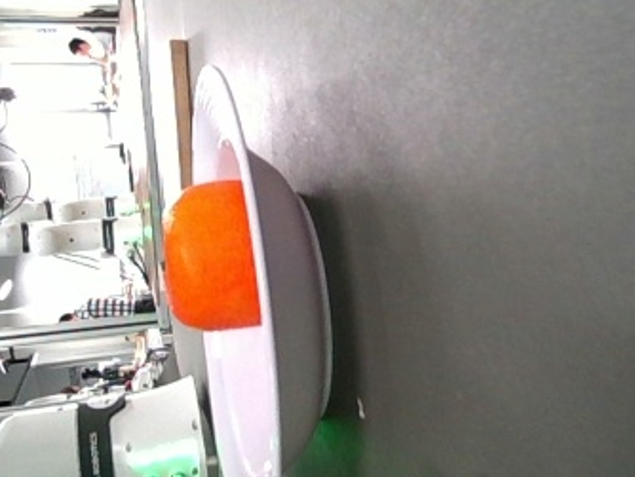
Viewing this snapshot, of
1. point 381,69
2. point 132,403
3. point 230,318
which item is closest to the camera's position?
point 381,69

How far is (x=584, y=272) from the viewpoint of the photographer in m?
0.127

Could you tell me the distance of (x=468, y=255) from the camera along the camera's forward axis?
169 mm

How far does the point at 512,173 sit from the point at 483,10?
0.118 feet

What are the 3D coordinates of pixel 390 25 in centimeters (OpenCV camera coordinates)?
(2.1, -6.0, 20.8)

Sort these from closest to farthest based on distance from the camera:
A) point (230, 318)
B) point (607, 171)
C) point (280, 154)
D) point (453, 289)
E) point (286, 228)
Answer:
1. point (607, 171)
2. point (453, 289)
3. point (286, 228)
4. point (230, 318)
5. point (280, 154)

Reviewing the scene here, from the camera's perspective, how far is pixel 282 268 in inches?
10.18

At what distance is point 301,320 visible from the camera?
0.265 metres

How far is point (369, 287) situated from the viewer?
0.240m

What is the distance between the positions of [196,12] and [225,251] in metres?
0.394

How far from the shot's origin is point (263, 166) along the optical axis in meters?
0.289

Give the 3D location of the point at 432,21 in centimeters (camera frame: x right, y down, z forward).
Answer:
(2.8, -5.3, 18.1)

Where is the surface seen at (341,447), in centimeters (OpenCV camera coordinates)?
(1.0, 8.3, 28.9)

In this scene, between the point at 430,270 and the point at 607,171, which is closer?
the point at 607,171

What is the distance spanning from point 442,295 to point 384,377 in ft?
0.183

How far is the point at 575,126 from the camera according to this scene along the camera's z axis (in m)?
0.127

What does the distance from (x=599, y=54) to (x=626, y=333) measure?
0.046 metres

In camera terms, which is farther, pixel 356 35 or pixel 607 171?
pixel 356 35

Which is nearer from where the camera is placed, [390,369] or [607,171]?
[607,171]

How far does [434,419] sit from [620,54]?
114mm

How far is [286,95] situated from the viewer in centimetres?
33.6

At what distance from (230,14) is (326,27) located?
212 mm

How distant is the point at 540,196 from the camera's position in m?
0.139
